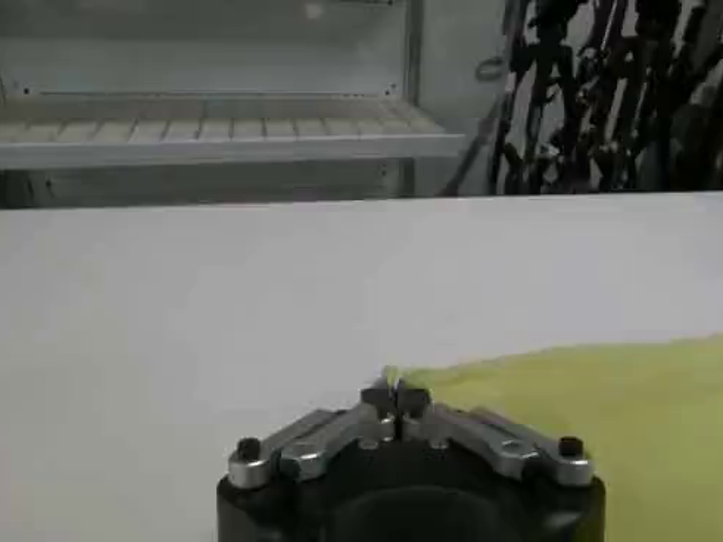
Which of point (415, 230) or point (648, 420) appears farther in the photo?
point (415, 230)

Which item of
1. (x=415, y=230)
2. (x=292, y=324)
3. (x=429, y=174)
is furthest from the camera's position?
(x=429, y=174)

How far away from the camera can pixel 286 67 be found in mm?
1127

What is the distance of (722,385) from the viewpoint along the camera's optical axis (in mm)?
240

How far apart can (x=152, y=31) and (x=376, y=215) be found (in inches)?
35.07

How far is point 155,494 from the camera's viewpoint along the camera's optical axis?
176 mm

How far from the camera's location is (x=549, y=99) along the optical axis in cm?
100.5

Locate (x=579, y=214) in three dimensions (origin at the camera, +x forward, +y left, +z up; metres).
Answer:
(0.441, -0.198, 0.052)

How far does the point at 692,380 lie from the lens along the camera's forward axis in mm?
242

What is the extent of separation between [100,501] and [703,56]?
5.132ft

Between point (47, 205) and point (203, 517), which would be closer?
point (203, 517)

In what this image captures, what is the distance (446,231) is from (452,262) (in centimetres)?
5.4

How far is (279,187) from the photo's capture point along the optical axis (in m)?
1.237

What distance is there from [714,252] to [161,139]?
780 mm

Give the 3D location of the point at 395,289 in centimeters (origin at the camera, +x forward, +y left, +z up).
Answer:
(30.9, -2.1, -1.2)

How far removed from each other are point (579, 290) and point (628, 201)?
21.8 centimetres

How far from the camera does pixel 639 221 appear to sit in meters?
0.431

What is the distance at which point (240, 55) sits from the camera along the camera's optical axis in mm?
1093

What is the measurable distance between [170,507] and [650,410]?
20.9cm

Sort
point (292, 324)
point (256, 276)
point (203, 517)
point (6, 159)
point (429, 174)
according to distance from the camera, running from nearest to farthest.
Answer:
point (203, 517), point (292, 324), point (256, 276), point (6, 159), point (429, 174)

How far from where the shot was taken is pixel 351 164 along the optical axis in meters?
1.238

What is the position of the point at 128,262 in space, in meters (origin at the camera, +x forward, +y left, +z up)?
(0.327, 0.156, 0.005)
